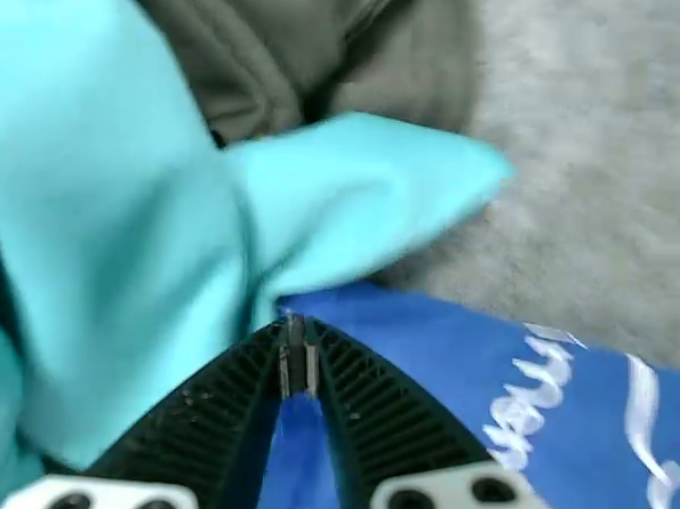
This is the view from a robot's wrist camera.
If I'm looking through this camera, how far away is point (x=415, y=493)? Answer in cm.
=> 7.5
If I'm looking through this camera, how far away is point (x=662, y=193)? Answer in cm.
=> 16.3
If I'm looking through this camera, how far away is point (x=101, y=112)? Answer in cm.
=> 10.5
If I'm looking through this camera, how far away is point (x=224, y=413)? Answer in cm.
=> 9.4
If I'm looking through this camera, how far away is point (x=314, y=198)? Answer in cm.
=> 14.1
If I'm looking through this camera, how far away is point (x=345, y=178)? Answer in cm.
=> 14.0
